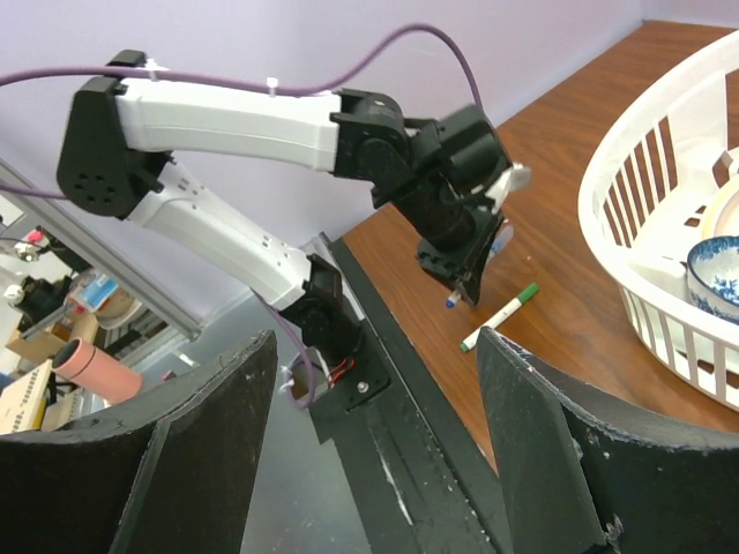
[request] Depth-wise, which is further back, the point at x=494, y=201 or the point at x=187, y=47?
[reply] the point at x=187, y=47
[request] Depth-wise, which is further back, the point at x=35, y=267 or the point at x=598, y=74?
[reply] the point at x=35, y=267
[request] Depth-wise, which is further back, the point at x=473, y=275 or the point at x=144, y=77?
[reply] the point at x=473, y=275
[request] How much distance separates the camera from the point at x=658, y=191 in centimetres?
[reply] 52.8cm
[request] From the point at x=187, y=47, how far is the point at x=494, y=201 in centimetres?
[reply] 47.8cm
[request] distance the point at x=598, y=74 and the point at x=35, y=267
I need it in centimetres.
[reply] 156.2cm
